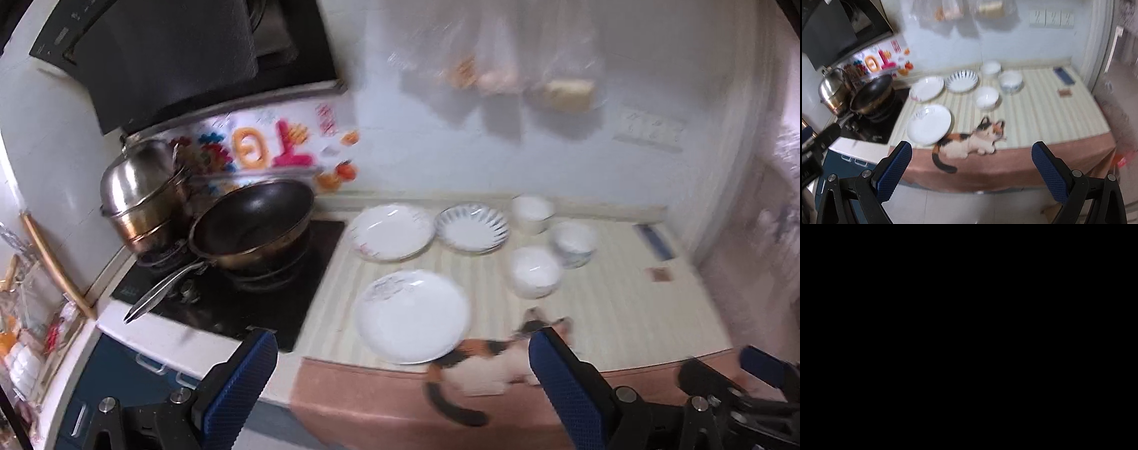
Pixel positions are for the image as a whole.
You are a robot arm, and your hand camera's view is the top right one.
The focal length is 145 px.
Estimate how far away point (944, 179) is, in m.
0.479
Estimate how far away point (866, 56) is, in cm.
76.5
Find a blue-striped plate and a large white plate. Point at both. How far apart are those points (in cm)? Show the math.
Blue-striped plate: at (962, 81), depth: about 79.6 cm
Large white plate: at (929, 124), depth: about 62.0 cm
Gap across the image: about 24.9 cm
Depth gap = 79.6 - 62.0 = 17.6 cm
Straight-line distance = sqrt(gap across the image^2 + depth gap^2) = sqrt(24.9^2 + 17.6^2) = 30.5 cm
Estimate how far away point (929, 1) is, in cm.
48.9
